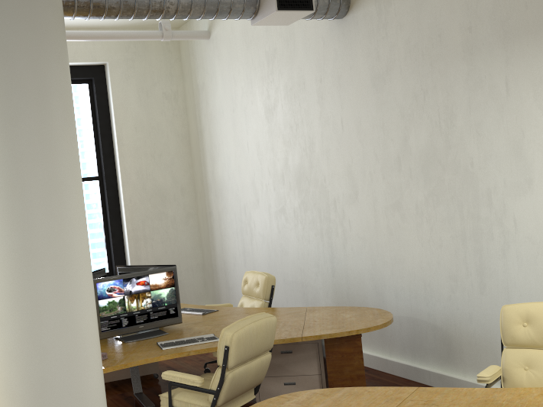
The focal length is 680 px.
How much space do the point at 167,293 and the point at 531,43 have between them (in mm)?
3397

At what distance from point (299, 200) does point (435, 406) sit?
449 cm

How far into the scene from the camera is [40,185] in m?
2.71

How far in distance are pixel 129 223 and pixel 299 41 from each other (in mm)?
3850

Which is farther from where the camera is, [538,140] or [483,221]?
[483,221]

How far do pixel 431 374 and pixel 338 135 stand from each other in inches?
97.2

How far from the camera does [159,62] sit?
10.0 metres

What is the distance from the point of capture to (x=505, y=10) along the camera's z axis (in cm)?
520

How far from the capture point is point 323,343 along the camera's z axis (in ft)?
19.4

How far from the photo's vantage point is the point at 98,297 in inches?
215

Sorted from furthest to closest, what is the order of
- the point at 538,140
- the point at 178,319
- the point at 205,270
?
the point at 205,270
the point at 178,319
the point at 538,140

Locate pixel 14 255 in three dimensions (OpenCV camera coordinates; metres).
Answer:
(-1.05, 0.21, 2.67)

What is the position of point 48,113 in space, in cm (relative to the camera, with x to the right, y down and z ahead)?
(-93, -38, 275)

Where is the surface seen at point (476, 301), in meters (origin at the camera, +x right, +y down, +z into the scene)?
(1.62, 0.79, 5.72)

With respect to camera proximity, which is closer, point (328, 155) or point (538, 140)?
point (538, 140)

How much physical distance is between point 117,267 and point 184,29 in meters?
4.79

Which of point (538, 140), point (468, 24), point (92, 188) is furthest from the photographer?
point (92, 188)

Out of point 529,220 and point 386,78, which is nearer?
point 529,220

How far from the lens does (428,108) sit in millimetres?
5952

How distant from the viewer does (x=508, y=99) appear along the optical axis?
5259 millimetres

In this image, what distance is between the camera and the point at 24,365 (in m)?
2.68

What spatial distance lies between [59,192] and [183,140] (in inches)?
295

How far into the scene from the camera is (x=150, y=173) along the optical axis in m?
9.91
